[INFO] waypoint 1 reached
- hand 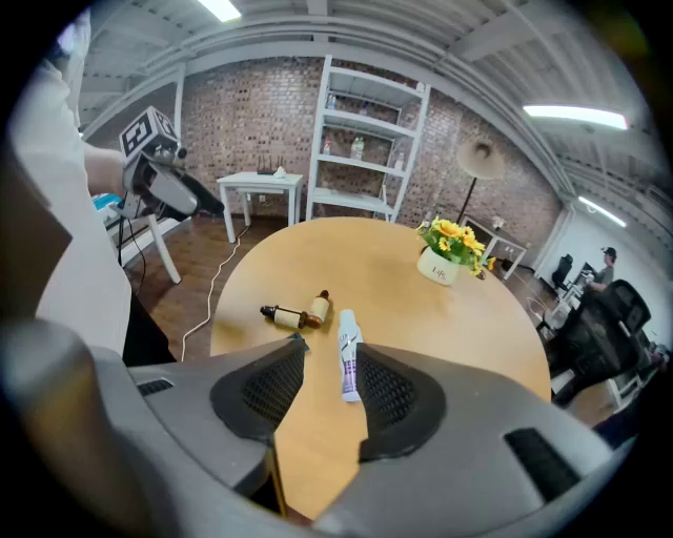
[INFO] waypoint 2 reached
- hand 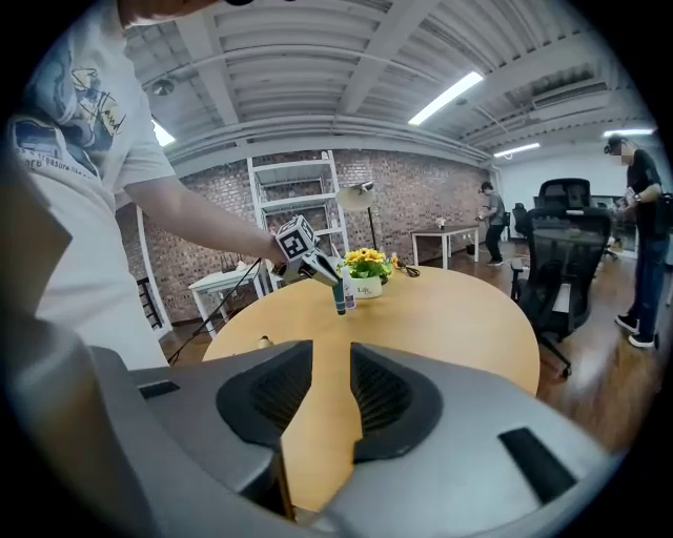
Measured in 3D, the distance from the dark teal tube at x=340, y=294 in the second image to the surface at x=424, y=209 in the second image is 336 centimeters.
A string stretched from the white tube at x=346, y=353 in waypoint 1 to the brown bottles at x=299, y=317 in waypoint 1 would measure 9 centimeters.
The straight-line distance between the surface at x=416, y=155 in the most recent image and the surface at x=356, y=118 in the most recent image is 167 centimeters.
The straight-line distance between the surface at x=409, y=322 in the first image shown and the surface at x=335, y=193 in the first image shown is 188 centimeters.
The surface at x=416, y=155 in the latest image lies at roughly 274 centimeters from the camera.
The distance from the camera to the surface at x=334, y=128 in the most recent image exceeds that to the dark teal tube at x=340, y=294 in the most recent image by 155 centimeters.
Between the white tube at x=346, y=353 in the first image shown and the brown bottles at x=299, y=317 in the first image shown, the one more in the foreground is the white tube.
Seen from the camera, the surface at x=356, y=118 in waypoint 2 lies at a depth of 182 centimeters.
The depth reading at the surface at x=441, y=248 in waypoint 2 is 319 centimeters.
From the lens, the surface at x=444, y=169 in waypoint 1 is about 188 centimeters away.
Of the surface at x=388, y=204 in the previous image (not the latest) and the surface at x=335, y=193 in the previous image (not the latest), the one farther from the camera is the surface at x=388, y=204 in the previous image (not the latest).
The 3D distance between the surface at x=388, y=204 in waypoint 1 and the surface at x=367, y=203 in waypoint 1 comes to 65 centimeters.
